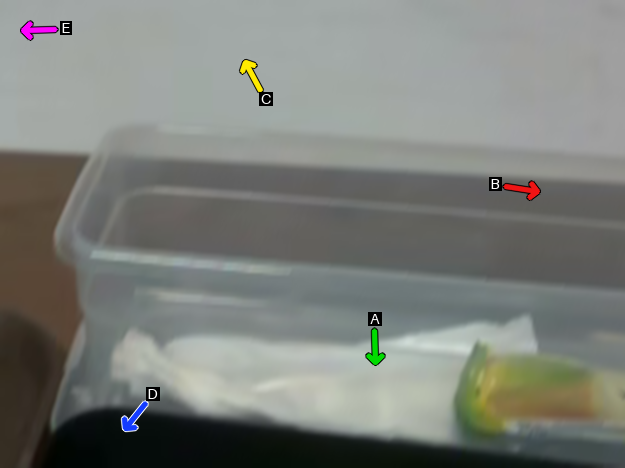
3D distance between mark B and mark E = 14.7 inches.
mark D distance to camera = 11.5 inches.
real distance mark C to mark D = 14.1 inches.
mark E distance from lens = 21.9 inches.
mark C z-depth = 23.2 inches.
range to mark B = 16.2 inches.
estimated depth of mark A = 13.4 inches.
